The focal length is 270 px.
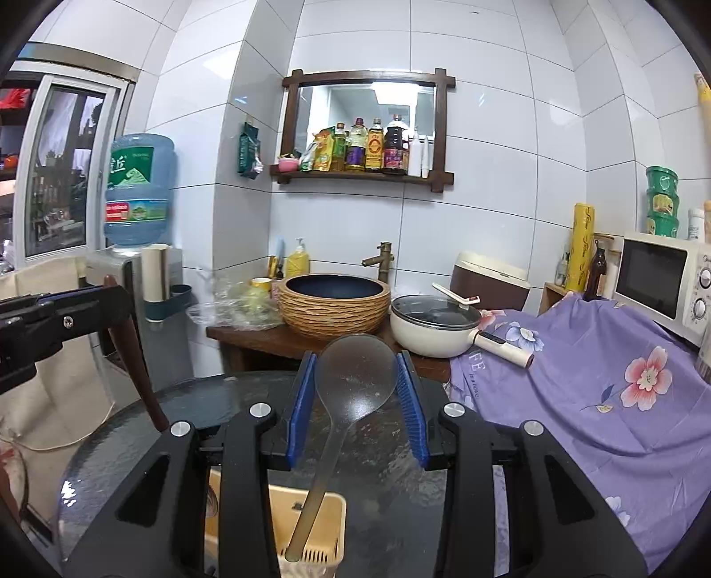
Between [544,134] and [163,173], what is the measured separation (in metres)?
1.547

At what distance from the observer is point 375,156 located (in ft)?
3.178

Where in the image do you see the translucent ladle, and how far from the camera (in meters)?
(351,391), 0.112 meters

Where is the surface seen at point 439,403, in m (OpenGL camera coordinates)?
(0.029, -0.041, -0.086)

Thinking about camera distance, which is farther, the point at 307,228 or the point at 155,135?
the point at 307,228

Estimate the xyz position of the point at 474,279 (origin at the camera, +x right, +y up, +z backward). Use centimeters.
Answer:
(39.9, 2.4, -85.7)

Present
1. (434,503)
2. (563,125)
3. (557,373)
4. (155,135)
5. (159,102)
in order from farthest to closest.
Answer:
1. (563,125)
2. (159,102)
3. (155,135)
4. (557,373)
5. (434,503)

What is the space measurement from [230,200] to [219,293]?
0.337 m

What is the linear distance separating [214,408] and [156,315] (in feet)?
1.409

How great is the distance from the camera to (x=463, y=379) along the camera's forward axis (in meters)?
0.685

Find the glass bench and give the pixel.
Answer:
(400,467)

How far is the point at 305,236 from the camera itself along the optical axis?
3.870 ft

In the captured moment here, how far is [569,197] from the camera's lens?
90.8cm

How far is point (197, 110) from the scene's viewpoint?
0.727 m

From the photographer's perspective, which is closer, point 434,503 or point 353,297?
point 434,503

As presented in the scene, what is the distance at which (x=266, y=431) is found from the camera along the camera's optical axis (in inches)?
2.82

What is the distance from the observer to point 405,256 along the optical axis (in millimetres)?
1120

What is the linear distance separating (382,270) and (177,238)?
2.650 feet

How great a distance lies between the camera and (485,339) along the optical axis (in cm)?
67.3
